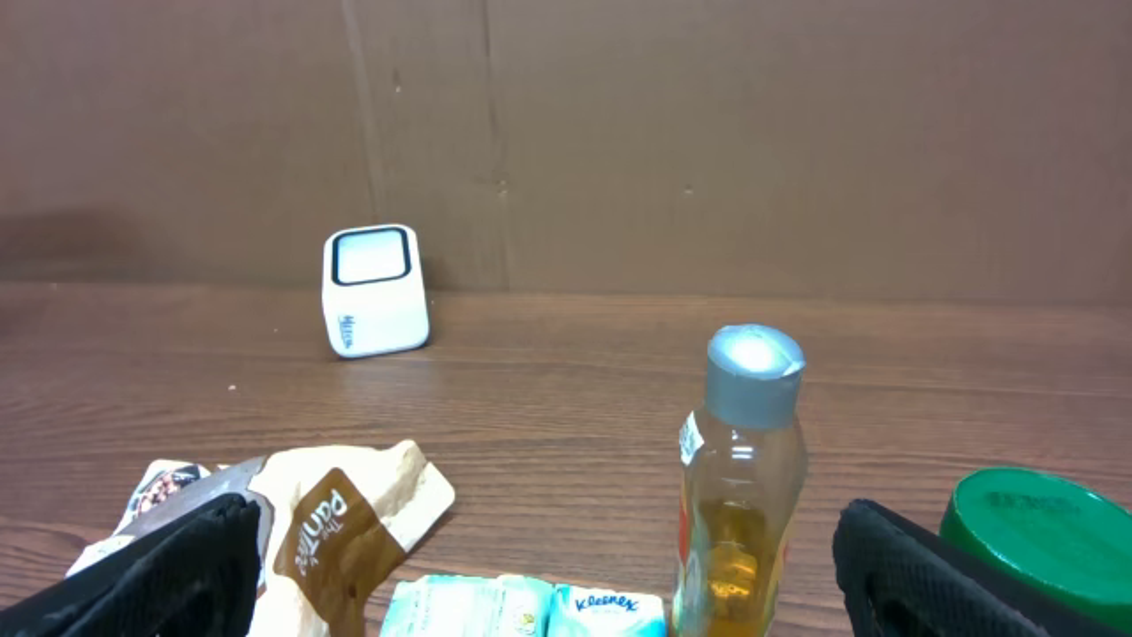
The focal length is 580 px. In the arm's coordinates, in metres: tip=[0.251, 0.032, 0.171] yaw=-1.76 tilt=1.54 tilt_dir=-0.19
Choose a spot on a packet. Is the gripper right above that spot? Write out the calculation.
Packet: at (351, 501)
Where the gripper would land: below the picture
Offset right in the picture ~ -0.116 m
Offset up in the picture ~ 0.154 m
Picture right, in the arm's axes = (cos(yaw), sin(yaw)) = (cos(-1.76), sin(-1.76)) = (-0.188, -0.982)
Picture up, in the arm's axes = (-sin(yaw), cos(yaw)) = (0.982, -0.188)
Move = offset right * picture right + offset up * picture up = -0.116 * (-0.188, -0.982) + 0.154 * (0.982, -0.188) = (0.173, 0.085) m
New position = tip + move = (0.251, 0.032) + (0.173, 0.085) = (0.424, 0.117) m
Distance to move = sqrt(0.173**2 + 0.085**2) = 0.193 m
Lined up (within 0.02 m)? 0.193 >= 0.02, so no
